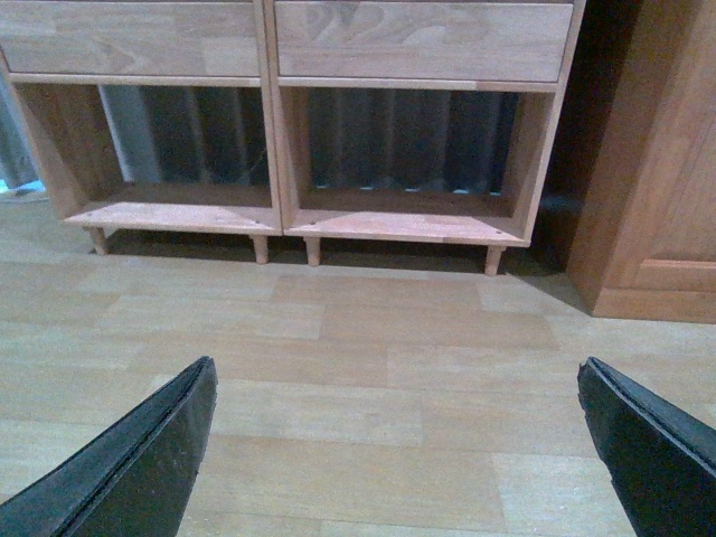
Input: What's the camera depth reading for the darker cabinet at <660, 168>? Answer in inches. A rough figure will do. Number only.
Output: 32
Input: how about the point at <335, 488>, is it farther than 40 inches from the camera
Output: No
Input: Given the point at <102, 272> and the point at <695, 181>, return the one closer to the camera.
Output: point at <695, 181>
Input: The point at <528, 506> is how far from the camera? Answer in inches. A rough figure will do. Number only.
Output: 25
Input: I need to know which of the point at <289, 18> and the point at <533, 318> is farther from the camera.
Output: point at <533, 318>
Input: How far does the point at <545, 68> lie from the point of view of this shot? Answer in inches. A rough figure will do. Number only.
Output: 33
